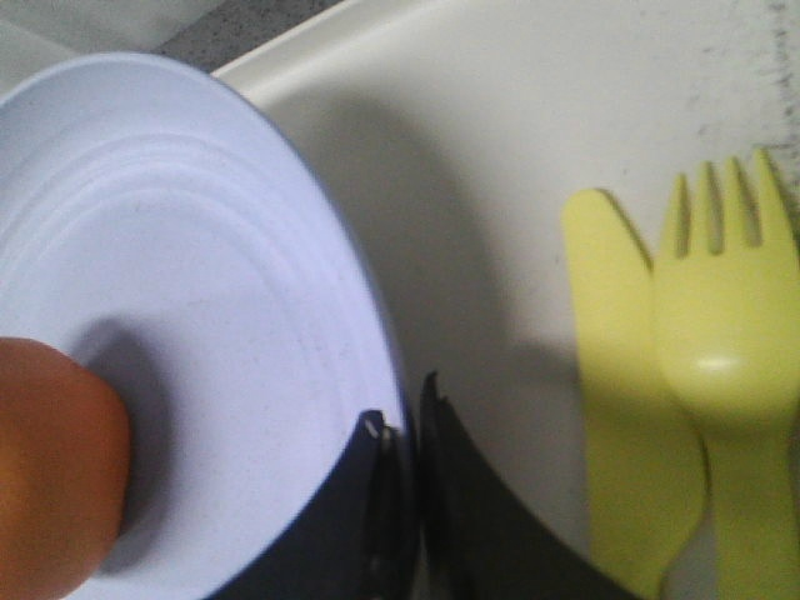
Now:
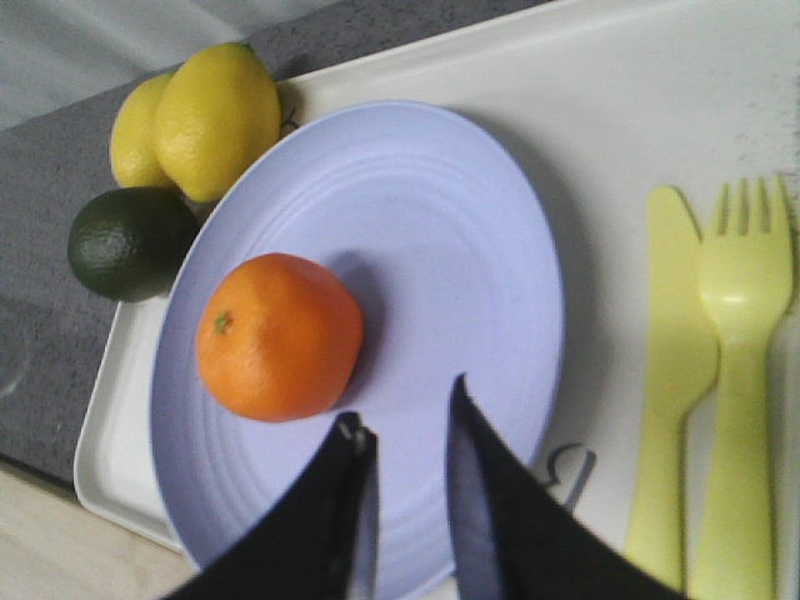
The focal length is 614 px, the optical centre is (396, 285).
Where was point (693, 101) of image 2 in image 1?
[620, 59]
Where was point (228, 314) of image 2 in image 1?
out of view
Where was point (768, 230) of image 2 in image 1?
[757, 243]
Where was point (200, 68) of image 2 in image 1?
hidden
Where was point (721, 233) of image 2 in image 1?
[682, 252]
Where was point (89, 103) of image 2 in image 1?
out of view
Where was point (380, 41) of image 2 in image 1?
[242, 51]
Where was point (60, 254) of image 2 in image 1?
out of view
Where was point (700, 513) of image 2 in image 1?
out of view
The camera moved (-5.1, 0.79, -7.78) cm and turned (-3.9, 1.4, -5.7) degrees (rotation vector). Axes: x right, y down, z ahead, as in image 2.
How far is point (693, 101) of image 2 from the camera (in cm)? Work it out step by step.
Same point in image 1: (620, 59)
Lens distortion: small
Without the rotation = (620, 59) rotated by (3.9, -1.4, 5.7) degrees = (633, 36)
Parallax in y = 36 - 101 = -65 px
Pixels from centre = 36 - 285 = -249 px
Depth = (focal length × move down - pixels from centre × move ahead) / parallax = (614 × 0.79 - (-249) × (-7.78)) / (-65) = (485.06 - 1937.22) / (-65) = -1452.16 / (-65) = 22.3 cm
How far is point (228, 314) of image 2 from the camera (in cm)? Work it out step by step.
Same point in image 1: out of view, so can't triangulate
Depth by eye ≈ 24.0 cm
